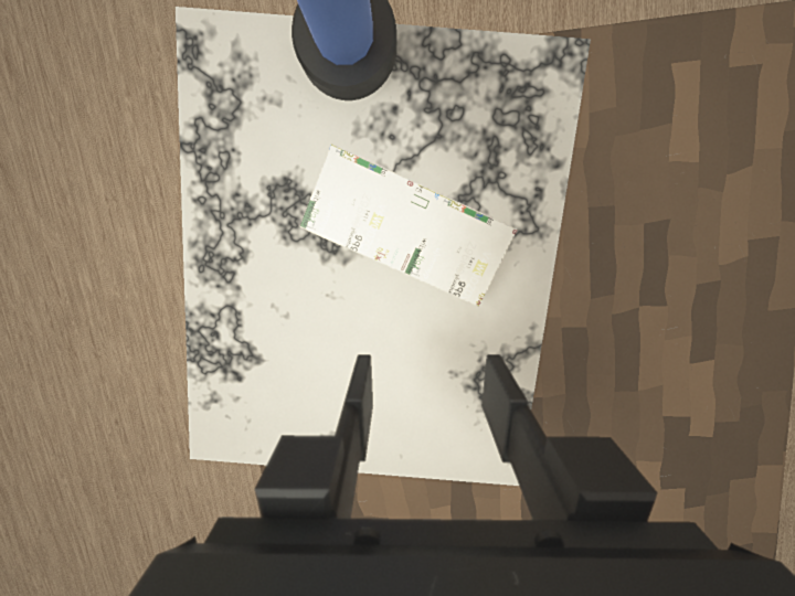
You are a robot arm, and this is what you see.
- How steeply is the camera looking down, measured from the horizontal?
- 81°
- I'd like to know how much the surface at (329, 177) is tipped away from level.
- 0°
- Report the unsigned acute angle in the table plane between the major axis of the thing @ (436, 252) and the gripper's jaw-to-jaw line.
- 24°
